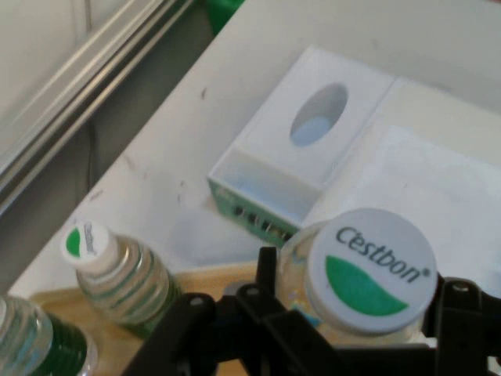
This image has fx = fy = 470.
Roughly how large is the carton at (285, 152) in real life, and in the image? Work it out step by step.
Actual size ≈ 20.9 cm
Endpoints: (239, 223), (346, 59)
Size in pixels = sqrt((346 - 239)^2 + (223 - 59)^2) = 196 px
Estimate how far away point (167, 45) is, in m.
0.872
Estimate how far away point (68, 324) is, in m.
0.416
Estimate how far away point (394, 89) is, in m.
0.477
